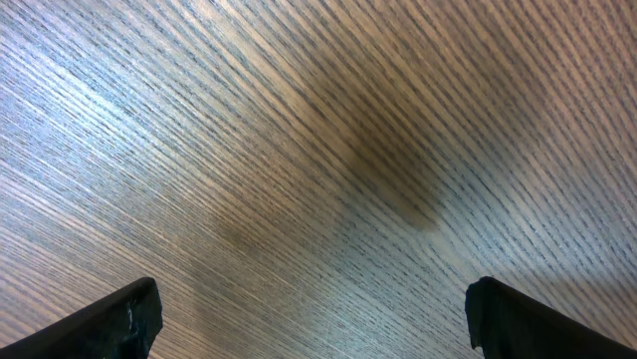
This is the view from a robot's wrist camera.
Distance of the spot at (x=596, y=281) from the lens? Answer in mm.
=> The depth is 118 mm.
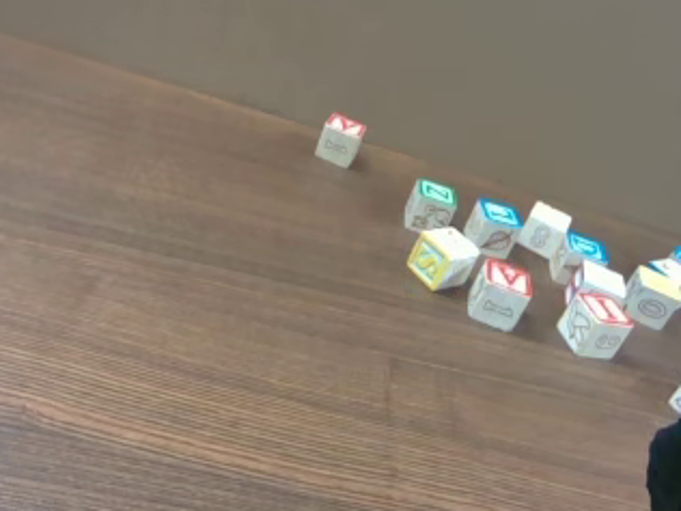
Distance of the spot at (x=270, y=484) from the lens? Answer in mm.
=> The depth is 298 mm.
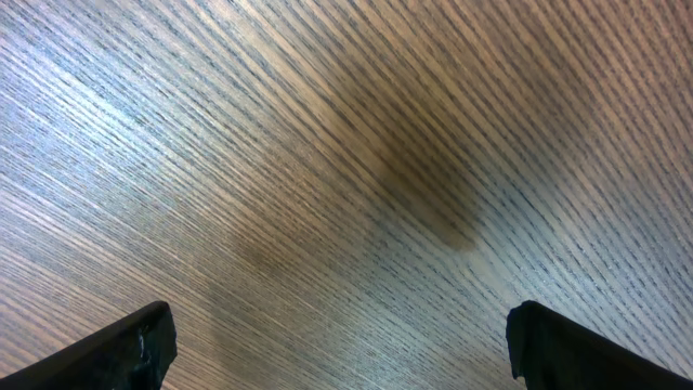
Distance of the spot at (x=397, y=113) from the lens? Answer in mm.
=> The depth is 94 mm.
